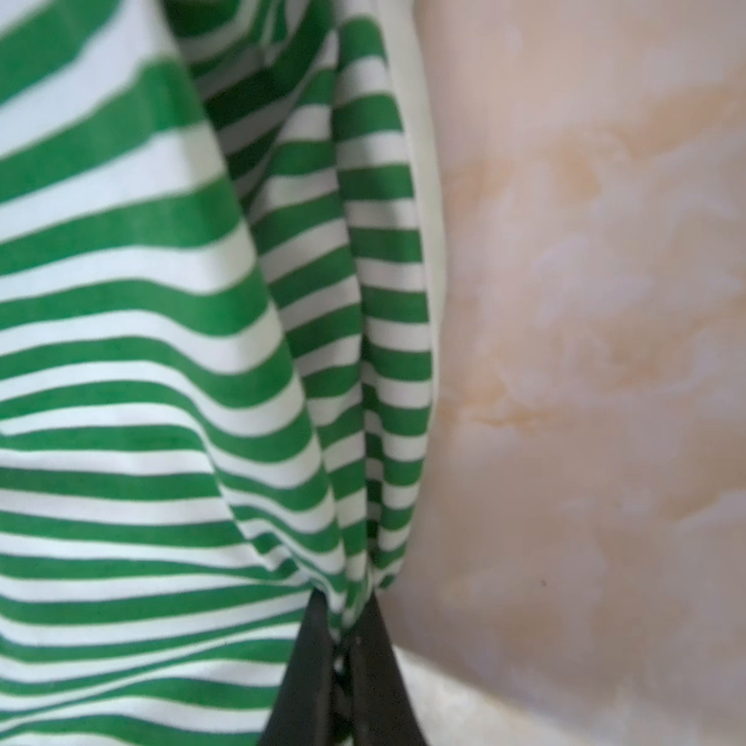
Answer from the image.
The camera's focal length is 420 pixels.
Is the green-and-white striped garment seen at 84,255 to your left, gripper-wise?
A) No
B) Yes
B
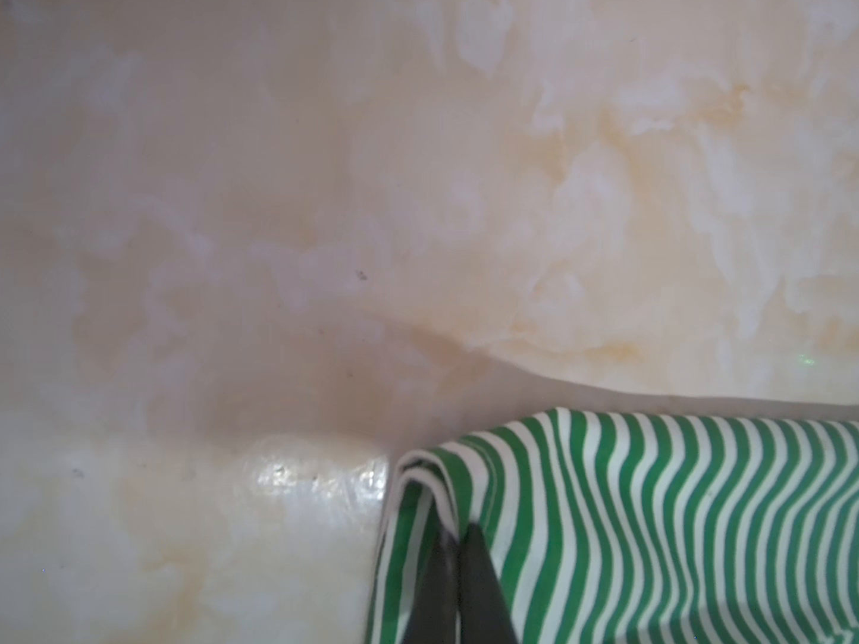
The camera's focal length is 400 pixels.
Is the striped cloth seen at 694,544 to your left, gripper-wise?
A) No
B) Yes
A
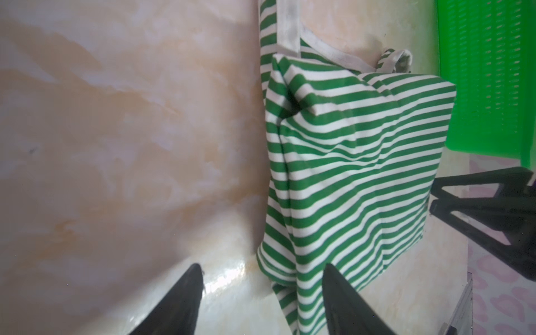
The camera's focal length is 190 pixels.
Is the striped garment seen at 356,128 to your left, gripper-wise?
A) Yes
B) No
B
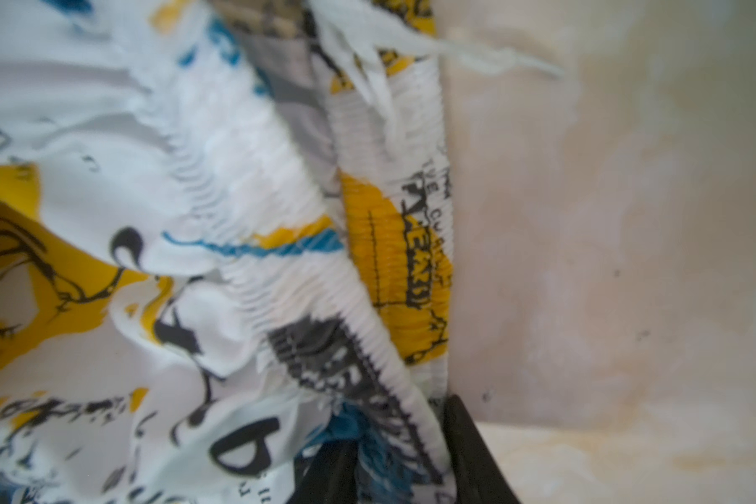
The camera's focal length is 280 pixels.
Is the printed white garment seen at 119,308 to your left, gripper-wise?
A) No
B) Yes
B
